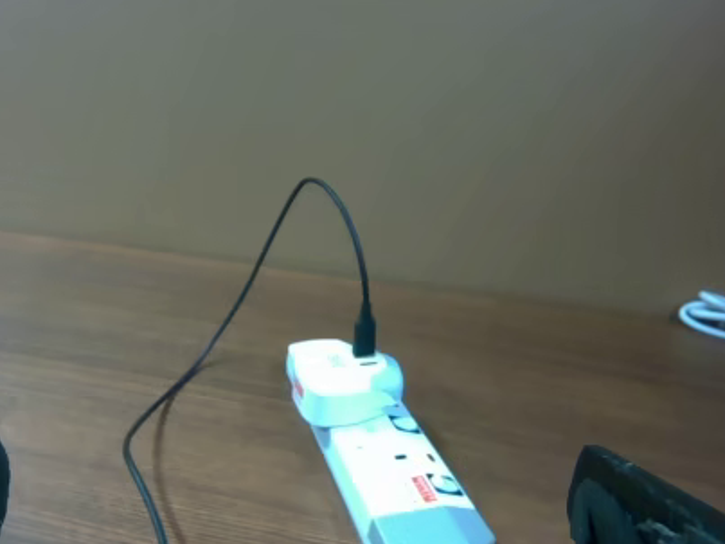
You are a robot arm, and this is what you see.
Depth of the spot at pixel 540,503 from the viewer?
37.7 cm
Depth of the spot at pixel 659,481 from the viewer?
8.5 cm
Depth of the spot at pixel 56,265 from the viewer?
58.8 cm
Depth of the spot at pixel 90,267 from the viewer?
59.3 cm
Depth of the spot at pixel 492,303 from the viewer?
63.1 cm
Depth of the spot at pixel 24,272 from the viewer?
56.1 cm
